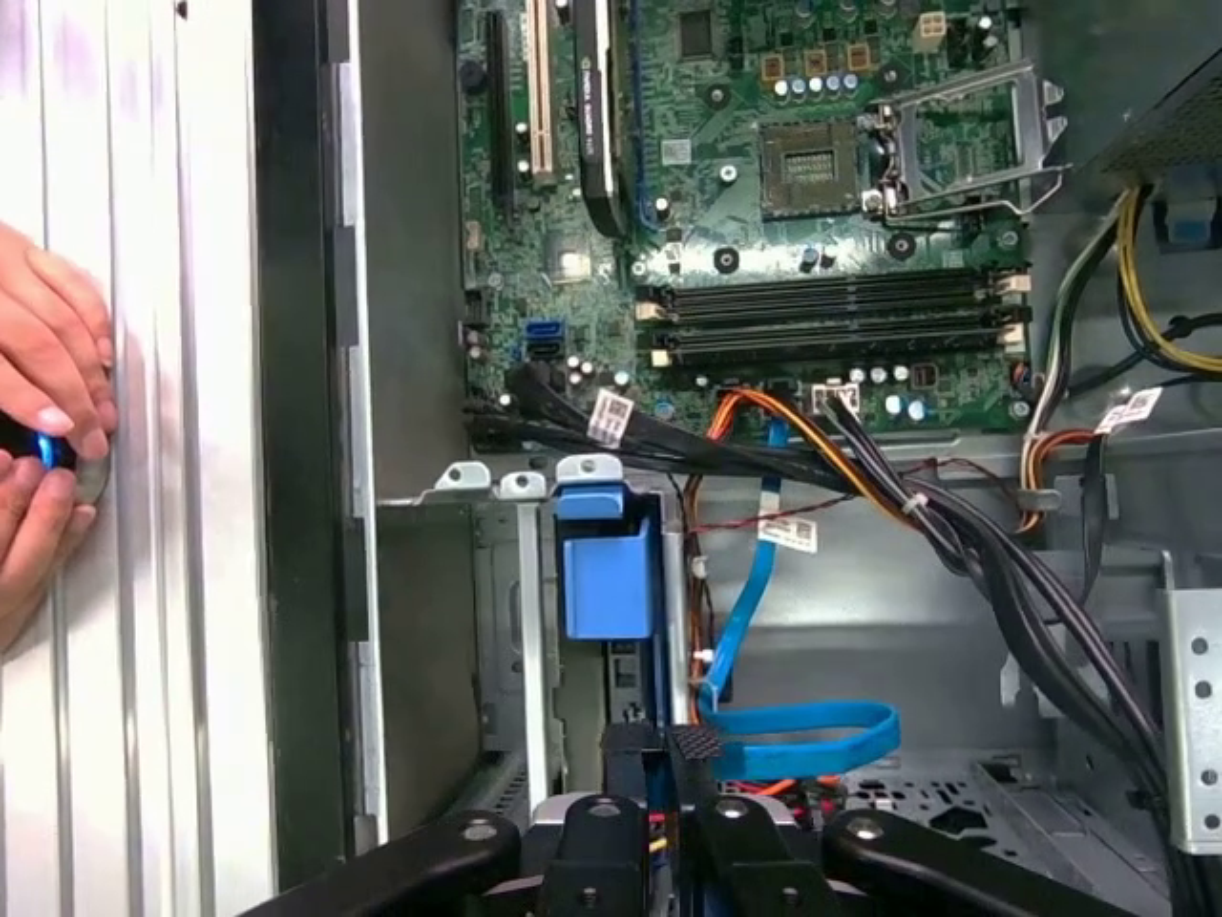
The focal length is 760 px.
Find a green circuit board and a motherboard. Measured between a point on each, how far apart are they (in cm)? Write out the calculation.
Green circuit board: pixel (707, 62), depth ≈ 34.2 cm
Motherboard: pixel (722, 191), depth ≈ 33.9 cm
Gap in the image plane ≈ 6.1 cm
Depth gap = 34.2 − 33.9 = 0.3 cm
Straight-line distance = √(gap in the image plane² + depth gap²) = √(6.1² + 0.3²) = 6.1 cm
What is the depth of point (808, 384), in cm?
32.5
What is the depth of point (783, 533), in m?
0.289
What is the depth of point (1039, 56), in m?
0.310
